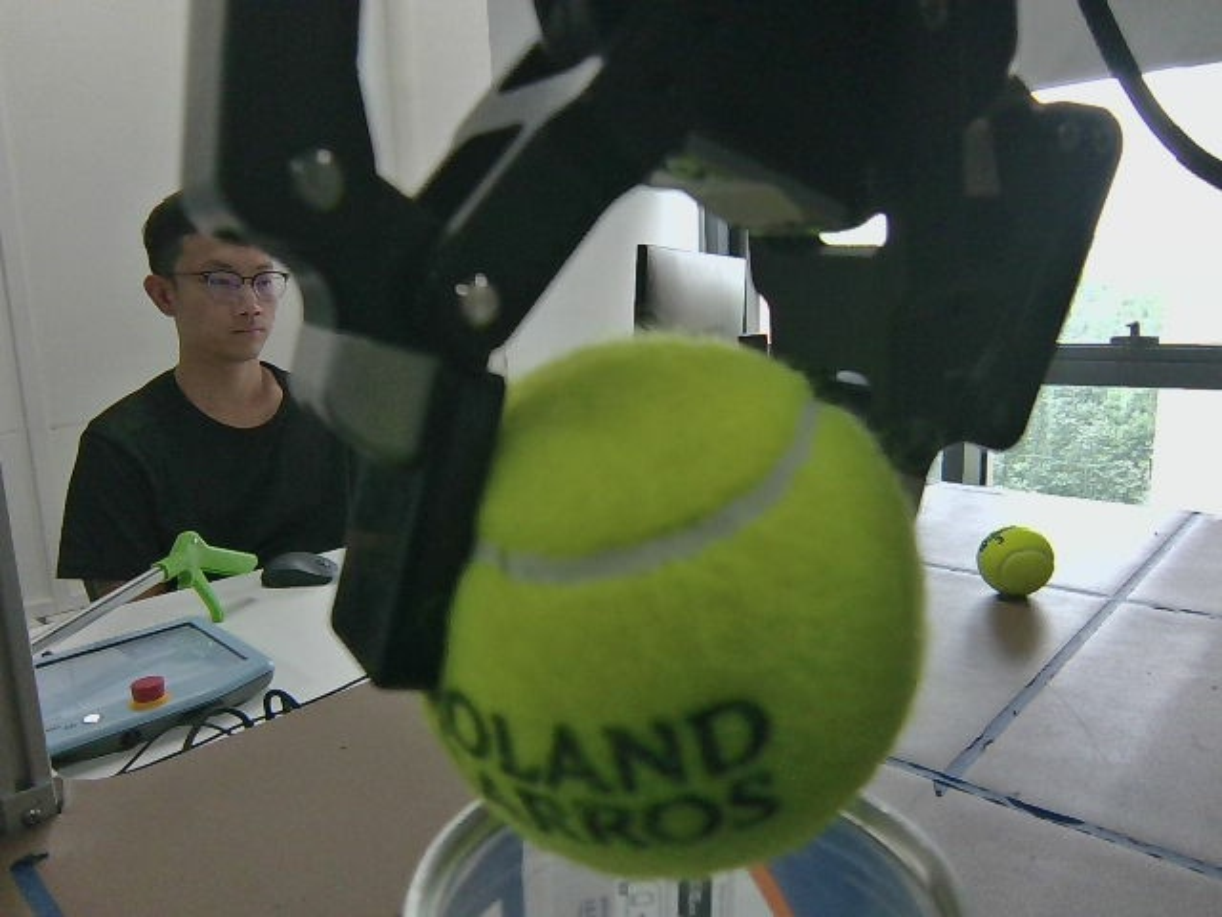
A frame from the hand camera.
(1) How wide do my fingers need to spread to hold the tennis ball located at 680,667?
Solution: Roughly 7.5 centimetres.
